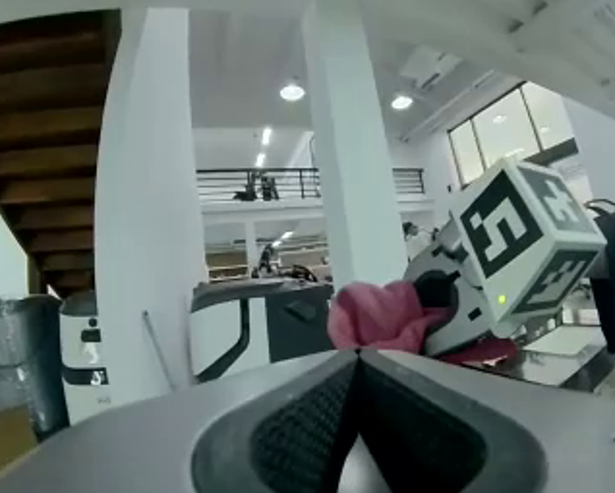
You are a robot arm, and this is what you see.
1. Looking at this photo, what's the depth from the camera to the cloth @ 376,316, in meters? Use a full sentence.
Relative to the camera, the cloth @ 376,316 sits at a depth of 0.24 m.
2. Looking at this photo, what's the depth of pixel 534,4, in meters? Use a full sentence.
Relative to the camera, pixel 534,4 sits at a depth of 1.21 m.
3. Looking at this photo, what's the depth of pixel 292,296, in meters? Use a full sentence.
Relative to the camera, pixel 292,296 sits at a depth of 1.36 m.
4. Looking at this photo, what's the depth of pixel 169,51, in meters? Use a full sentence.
Relative to the camera, pixel 169,51 sits at a depth of 1.72 m.
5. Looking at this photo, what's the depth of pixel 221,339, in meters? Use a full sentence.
Relative to the camera, pixel 221,339 sits at a depth of 1.32 m.
